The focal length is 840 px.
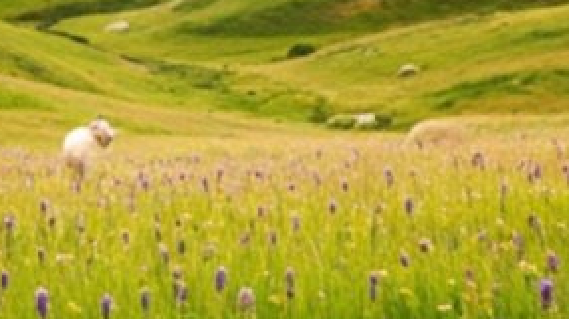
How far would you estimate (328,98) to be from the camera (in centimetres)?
7467

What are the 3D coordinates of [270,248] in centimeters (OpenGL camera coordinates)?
(-9, -56, -527)

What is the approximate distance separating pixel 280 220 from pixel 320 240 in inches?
47.8

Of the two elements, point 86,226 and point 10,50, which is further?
point 10,50

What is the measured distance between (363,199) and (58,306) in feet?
14.7

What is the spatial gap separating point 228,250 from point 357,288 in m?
1.21

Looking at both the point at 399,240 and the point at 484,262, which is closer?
the point at 484,262

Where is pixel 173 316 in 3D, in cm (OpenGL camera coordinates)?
(-52, -73, -388)

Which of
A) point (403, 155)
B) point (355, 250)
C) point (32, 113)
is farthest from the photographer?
point (32, 113)

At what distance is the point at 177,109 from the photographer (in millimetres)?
69854

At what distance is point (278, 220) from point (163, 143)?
38443 millimetres

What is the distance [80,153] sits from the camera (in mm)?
15964

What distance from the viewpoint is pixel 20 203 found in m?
9.14

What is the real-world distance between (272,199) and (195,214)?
3.24 ft

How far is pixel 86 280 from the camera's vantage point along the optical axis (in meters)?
4.24

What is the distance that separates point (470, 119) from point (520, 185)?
41139 mm

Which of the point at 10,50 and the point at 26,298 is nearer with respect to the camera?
the point at 26,298

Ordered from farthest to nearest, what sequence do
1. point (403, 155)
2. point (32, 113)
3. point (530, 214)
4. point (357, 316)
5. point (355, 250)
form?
point (32, 113)
point (403, 155)
point (530, 214)
point (355, 250)
point (357, 316)

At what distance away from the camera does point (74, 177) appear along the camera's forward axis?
1362 cm

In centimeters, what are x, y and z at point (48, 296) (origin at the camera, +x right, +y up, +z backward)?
(-118, -68, -414)

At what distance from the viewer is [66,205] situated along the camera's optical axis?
866cm

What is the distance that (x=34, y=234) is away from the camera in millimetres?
6498

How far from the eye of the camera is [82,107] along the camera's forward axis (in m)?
58.3
